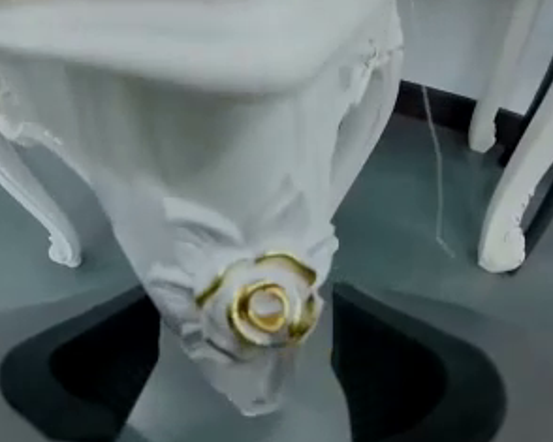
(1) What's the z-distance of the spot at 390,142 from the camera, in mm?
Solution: 662mm
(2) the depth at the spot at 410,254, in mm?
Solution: 486mm
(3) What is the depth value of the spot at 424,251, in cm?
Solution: 48.9cm
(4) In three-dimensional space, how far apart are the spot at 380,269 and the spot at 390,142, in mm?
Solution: 344mm
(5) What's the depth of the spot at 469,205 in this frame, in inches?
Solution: 21.5in
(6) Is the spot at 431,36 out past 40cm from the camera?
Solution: yep
